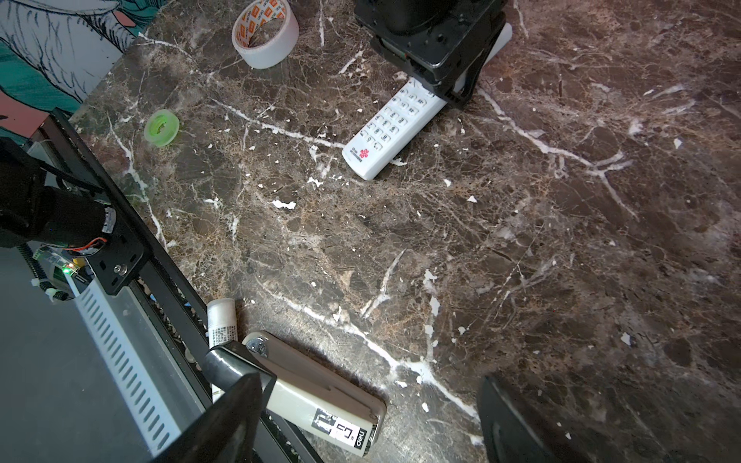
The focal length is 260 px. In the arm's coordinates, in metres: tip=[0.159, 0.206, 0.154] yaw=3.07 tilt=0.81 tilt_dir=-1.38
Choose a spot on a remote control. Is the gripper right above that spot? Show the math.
Remote control: pixel (410, 110)
Spot straight below the gripper: (408, 353)
Offset right in the picture ≈ 0.017 m
Offset up in the picture ≈ 0.208 m
Picture right, in the arm's axes = (cos(yaw), sin(yaw)) = (cos(3.07), sin(3.07)) = (-0.997, 0.072)
Picture up, in the arm's axes = (-sin(yaw), cos(yaw)) = (-0.072, -0.997)
Move = offset right · picture right + offset up · picture up = 0.017 · (-0.997, 0.072) + 0.208 · (-0.072, -0.997) = (-0.032, -0.206) m
New position = tip + move = (0.159, 0.206) + (-0.032, -0.206) = (0.127, 0.000) m
Length of the move = √((-0.032)² + (-0.206)²) = 0.208 m
Lined up (within 0.02 m)? 0.208 ≥ 0.02, so no
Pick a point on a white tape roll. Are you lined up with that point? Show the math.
White tape roll: pixel (266, 55)
Spot straight below the gripper: (408, 353)
Offset right in the picture ≈ -0.165 m
Offset up in the picture ≈ 0.343 m
Picture right, in the arm's axes = (cos(yaw), sin(yaw)) = (cos(3.07), sin(3.07)) = (-0.997, 0.072)
Picture up, in the arm's axes = (-sin(yaw), cos(yaw)) = (-0.072, -0.997)
Move = offset right · picture right + offset up · picture up = -0.165 · (-0.997, 0.072) + 0.343 · (-0.072, -0.997) = (0.140, -0.354) m
New position = tip + move = (0.159, 0.206) + (0.140, -0.354) = (0.299, -0.148) m
Length of the move = √(0.140² + (-0.354)²) = 0.381 m
Lined up (within 0.02 m)? 0.381 ≥ 0.02, so no
